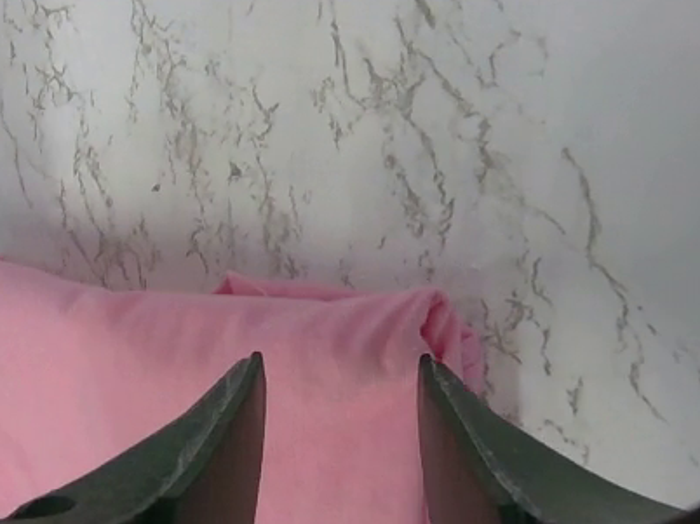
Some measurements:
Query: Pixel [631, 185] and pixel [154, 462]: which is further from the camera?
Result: Pixel [631, 185]
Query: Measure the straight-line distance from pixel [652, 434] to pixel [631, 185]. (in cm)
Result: 6.1 centimetres
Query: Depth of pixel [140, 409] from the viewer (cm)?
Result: 19.5 centimetres
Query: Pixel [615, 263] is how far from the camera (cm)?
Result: 16.7 centimetres
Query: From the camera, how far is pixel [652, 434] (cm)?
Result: 16.6 centimetres
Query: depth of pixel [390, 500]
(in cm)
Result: 17.0 centimetres
